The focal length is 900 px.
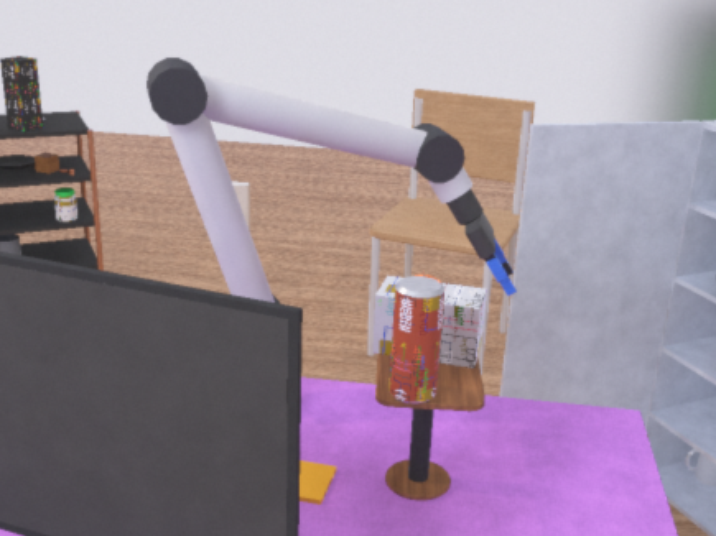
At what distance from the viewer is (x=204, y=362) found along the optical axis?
2.549 ft

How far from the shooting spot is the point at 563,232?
2.135 meters

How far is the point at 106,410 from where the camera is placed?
0.835 meters

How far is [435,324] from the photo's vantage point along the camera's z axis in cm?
95.4

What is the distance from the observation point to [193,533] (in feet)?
2.793

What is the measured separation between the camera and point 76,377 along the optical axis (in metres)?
0.834

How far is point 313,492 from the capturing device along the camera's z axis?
1.139 metres

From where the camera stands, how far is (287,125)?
1184 mm
